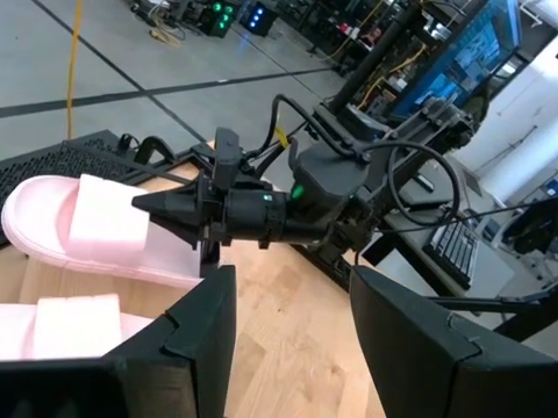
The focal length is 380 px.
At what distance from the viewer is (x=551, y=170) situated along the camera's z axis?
509.4 centimetres

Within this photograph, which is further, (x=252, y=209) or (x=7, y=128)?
(x=7, y=128)

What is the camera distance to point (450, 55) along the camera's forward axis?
1.07 metres

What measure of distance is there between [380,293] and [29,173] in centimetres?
101.8

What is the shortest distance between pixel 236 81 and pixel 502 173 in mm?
3863

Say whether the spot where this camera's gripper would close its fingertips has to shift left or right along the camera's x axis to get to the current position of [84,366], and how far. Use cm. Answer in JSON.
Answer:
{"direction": "left", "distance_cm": 2.3}

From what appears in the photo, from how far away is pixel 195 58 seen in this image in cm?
398.6

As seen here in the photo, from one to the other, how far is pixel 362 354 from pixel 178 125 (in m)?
2.43

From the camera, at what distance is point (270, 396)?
0.51 meters

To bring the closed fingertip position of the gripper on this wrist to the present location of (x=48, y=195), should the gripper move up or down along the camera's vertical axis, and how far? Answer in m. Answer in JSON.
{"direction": "up", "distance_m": 0.034}

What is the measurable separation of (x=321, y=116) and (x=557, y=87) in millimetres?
5313

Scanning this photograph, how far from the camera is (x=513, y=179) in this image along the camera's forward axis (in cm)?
528.7

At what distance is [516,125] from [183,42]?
177.72 inches

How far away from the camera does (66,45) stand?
2619mm

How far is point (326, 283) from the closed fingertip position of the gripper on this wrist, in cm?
69.1

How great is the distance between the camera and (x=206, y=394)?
2.62 inches

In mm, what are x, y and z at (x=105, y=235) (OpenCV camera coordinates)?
(-175, 26, 369)

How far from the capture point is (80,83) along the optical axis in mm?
2439

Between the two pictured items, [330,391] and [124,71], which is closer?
[330,391]

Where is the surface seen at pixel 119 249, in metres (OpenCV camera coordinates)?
(-0.165, 0.041, 0.378)

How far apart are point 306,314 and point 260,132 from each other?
3042 millimetres

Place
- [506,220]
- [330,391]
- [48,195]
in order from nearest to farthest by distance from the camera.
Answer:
1. [48,195]
2. [330,391]
3. [506,220]

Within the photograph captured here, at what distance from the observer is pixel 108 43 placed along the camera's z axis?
3070mm

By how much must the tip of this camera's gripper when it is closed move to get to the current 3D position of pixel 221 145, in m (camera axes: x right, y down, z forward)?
(-0.060, -0.081, 0.249)

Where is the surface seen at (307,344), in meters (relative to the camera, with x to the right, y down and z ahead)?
(0.046, 0.225, 0.625)

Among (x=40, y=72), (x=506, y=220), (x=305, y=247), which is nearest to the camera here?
(x=305, y=247)

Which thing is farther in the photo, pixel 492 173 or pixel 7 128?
pixel 492 173
